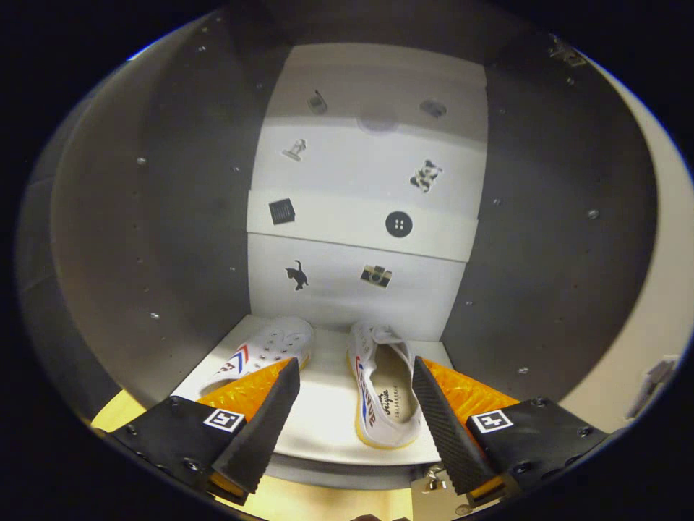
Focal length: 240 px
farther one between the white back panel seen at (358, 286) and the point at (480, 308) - The white back panel seen at (358, 286).
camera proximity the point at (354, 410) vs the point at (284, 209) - The point at (354, 410).
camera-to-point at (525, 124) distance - 16.8 centimeters.
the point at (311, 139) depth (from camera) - 30.0 centimeters.
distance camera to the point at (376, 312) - 34.9 centimeters.
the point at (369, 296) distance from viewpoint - 34.4 centimeters.
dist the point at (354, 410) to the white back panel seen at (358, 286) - 19.7 centimeters.
